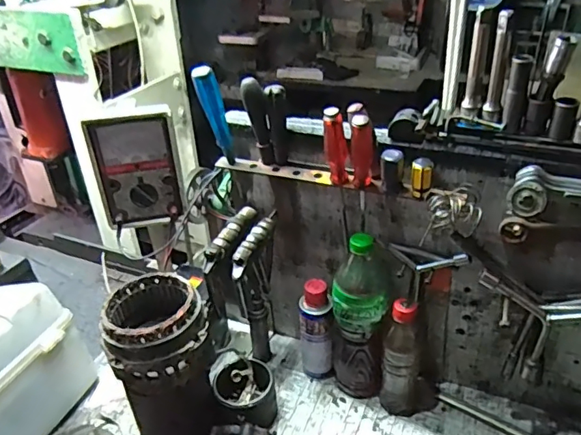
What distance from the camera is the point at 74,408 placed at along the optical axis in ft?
2.587

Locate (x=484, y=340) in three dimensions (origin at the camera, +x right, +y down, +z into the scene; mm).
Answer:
(273, 174, 718)

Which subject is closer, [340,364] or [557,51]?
[557,51]

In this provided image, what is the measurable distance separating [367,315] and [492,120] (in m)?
0.291

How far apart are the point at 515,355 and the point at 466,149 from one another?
0.282m

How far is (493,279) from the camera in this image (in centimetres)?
59.2

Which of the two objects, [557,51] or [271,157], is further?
[271,157]

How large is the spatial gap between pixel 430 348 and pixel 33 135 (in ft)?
3.937

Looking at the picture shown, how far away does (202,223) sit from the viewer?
1206 millimetres

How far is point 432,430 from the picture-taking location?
0.721 m

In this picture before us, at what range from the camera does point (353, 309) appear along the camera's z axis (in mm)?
683

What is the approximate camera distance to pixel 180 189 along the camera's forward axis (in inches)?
30.38

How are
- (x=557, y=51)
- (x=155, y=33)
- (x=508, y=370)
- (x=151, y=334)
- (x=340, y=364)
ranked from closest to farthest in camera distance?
(x=557, y=51) → (x=151, y=334) → (x=508, y=370) → (x=340, y=364) → (x=155, y=33)

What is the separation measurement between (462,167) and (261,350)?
0.445 m

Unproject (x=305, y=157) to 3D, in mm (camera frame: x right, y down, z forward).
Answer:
(19, -79, 674)

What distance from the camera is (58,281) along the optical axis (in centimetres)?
111.7

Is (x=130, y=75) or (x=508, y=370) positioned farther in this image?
(x=130, y=75)

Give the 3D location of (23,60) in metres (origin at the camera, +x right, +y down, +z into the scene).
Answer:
(-0.573, -0.337, 1.101)

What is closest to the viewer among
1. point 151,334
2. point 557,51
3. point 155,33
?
point 557,51

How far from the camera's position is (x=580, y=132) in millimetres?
517

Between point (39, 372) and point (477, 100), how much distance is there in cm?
68.0

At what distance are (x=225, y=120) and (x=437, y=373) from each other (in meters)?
0.489

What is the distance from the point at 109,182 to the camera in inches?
29.45
